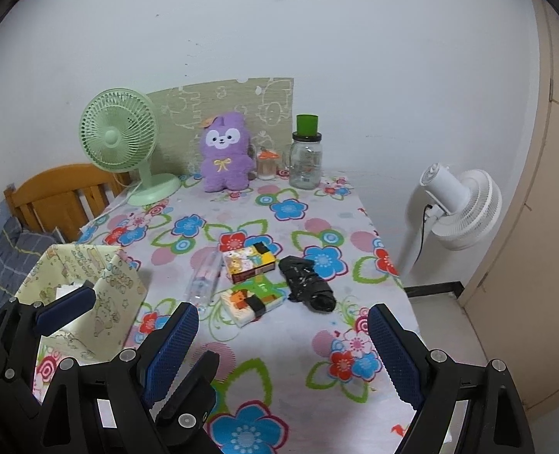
- front-most of the spot at (92, 145), the spot at (171, 68): spot at (92, 145)
- front-most of the spot at (90, 279), the spot at (341, 423): spot at (341, 423)
- front-most of the spot at (406, 129), the spot at (435, 367): spot at (435, 367)
- the spot at (161, 86) range from camera (cm): 54.8
